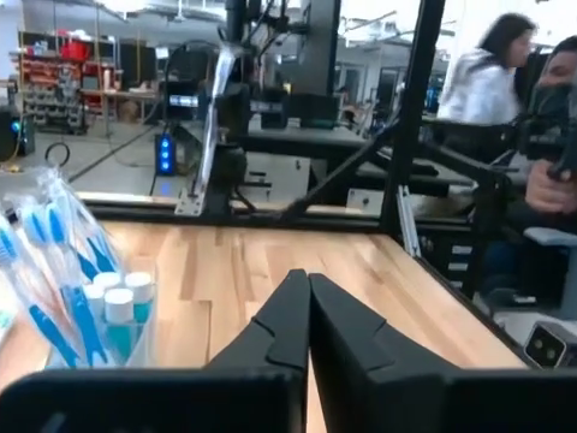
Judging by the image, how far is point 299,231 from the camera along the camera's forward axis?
651 mm

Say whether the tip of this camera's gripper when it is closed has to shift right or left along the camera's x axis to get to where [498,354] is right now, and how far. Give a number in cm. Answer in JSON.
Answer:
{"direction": "right", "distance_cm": 22.1}

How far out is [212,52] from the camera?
53.3 centimetres

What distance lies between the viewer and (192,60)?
559 mm

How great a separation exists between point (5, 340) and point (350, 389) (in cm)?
39.5

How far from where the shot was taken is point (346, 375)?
0.069m

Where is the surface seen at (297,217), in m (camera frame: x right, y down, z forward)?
(0.015, 0.001, 0.693)

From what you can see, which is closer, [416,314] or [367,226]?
[416,314]

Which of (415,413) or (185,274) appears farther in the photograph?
(185,274)

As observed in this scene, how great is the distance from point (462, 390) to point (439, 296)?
1.718ft

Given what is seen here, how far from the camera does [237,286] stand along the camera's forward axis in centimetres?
47.6

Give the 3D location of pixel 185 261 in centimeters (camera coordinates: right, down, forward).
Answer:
(-13.8, 6.0, 51.4)

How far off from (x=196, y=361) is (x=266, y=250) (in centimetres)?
23.9

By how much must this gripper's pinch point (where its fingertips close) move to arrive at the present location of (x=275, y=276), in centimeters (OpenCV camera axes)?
(-2.2, 5.8, 40.2)

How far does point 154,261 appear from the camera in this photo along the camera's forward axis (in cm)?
50.3

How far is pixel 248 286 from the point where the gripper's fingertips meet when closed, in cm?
37.9

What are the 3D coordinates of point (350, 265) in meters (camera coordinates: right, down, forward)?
(0.088, 0.070, 0.565)

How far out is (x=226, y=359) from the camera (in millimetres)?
61

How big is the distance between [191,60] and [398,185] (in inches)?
16.79

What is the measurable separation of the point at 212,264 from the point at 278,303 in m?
0.445

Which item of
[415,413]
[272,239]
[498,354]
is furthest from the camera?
[272,239]

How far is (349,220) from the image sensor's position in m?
0.706

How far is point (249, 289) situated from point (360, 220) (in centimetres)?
30.9

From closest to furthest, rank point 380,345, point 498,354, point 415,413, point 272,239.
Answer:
point 415,413, point 380,345, point 498,354, point 272,239

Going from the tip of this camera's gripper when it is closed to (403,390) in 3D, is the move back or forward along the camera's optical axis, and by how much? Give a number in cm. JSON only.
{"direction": "back", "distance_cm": 6.2}

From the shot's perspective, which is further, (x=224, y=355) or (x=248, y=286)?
(x=248, y=286)

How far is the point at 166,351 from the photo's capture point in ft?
1.184
